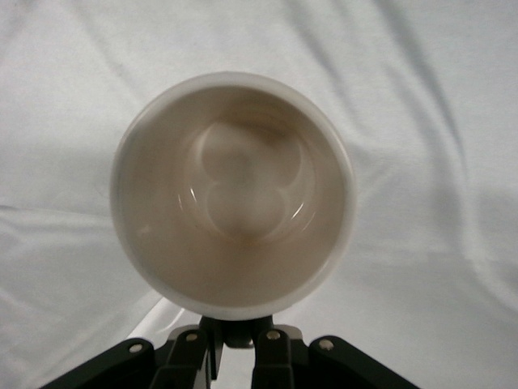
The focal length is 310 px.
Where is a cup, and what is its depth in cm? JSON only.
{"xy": [232, 194], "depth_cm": 19.4}
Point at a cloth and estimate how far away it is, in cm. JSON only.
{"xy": [413, 79], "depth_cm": 27.0}
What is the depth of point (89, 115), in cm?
29.5
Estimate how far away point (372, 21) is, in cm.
26.5
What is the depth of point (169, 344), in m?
0.120
